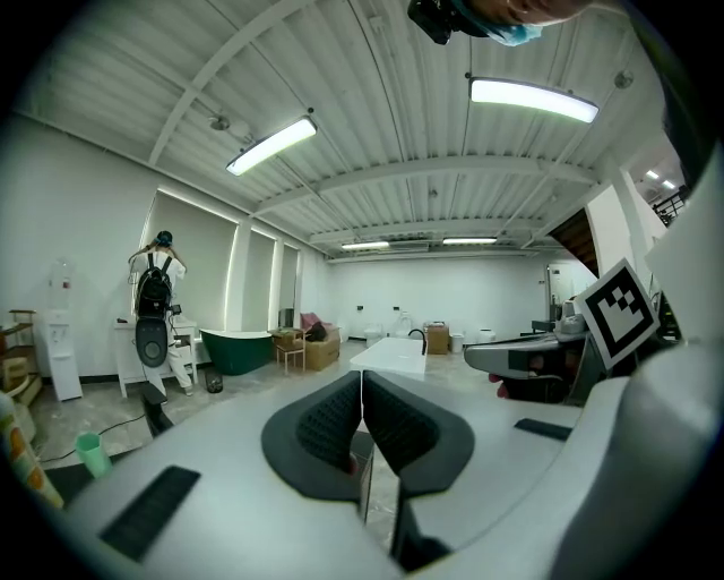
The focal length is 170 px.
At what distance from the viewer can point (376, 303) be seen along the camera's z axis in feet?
17.574

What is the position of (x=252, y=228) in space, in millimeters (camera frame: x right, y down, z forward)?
(-2339, -1268, 3235)

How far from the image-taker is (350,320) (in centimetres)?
560.3

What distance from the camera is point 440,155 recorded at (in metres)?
1.757

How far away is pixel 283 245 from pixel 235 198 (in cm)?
169.5

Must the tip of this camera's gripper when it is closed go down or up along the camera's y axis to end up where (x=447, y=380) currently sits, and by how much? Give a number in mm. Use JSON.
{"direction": "down", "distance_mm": 1564}

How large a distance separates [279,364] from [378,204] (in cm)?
361.2

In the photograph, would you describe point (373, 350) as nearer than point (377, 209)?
Yes

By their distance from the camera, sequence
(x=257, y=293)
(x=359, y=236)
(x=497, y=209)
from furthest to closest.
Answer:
(x=359, y=236)
(x=257, y=293)
(x=497, y=209)

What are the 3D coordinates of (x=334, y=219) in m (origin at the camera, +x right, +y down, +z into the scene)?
(-0.601, -1.528, 3.683)

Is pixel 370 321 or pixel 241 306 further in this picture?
pixel 370 321

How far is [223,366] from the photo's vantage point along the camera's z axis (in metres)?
2.090

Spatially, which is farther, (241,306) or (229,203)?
(241,306)

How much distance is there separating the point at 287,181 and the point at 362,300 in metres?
3.992

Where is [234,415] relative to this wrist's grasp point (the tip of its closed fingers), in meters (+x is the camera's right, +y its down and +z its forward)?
(-1.333, 1.298, 1.183)

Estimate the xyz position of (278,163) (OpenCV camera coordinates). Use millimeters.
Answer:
(-1158, -1740, 1968)

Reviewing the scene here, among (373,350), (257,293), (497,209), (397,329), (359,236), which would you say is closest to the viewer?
(373,350)

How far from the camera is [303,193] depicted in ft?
8.123

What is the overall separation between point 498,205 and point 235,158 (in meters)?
4.224

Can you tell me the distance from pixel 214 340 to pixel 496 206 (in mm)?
5369

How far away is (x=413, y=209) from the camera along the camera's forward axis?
310.7 centimetres

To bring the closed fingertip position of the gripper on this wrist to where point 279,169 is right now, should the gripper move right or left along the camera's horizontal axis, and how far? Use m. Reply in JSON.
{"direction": "left", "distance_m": 1.198}

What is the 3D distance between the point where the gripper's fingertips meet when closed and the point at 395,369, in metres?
1.728

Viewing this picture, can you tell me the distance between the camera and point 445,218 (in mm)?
3343

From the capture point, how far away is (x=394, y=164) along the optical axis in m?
1.980

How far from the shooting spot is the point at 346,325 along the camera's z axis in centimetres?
555.3

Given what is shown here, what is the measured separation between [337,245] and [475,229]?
3753mm
